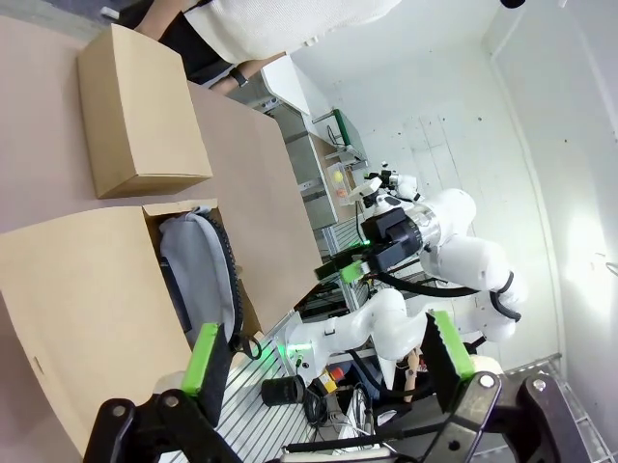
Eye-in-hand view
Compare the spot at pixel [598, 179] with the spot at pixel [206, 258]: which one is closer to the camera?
the spot at pixel [206, 258]

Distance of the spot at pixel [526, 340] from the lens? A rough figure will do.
about 3.2 metres

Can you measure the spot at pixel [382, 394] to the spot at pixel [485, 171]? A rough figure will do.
about 2.3 metres

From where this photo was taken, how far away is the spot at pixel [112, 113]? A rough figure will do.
about 0.4 metres

